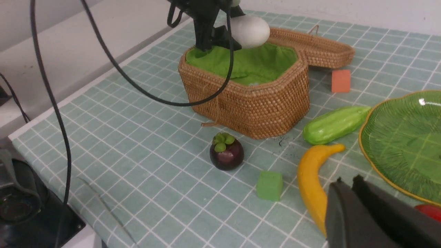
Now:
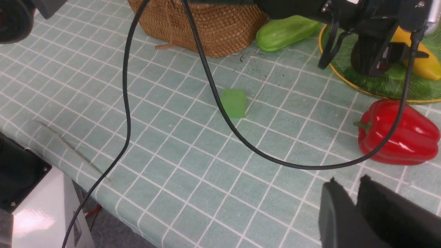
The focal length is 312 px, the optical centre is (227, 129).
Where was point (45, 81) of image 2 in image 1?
[95, 142]
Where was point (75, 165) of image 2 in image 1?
[109, 227]
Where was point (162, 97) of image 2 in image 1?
[200, 170]
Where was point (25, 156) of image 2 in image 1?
[64, 212]
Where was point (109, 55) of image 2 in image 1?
[157, 126]
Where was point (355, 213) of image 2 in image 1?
on the gripper
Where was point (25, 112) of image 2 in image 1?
[72, 168]
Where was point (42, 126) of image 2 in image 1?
[84, 184]
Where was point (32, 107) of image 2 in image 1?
[79, 164]
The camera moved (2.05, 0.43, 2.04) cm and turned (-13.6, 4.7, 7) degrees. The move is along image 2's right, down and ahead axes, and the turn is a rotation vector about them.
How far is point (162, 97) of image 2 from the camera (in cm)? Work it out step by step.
Match in image 1: (200, 170)
Lens distortion: small
Corrected for the turn = (200, 170) rotated by (13.6, -4.7, -7) degrees = (175, 100)
Parallax in x = 175 - 162 = 13 px
Pixels from centre = 175 - 227 = -52 px
Depth = (focal length · move right - pixels from centre · move ahead) / parallax = (312 · 2.05 - (-52) · 2.04) / 13 = (639.6 - (-106.08)) / 13 = 745.68 / 13 = 57.4 cm
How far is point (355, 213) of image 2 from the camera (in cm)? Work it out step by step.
Match in image 1: it moves with the camera, so can't triangulate
Depth by eye ≈ 8.9 cm
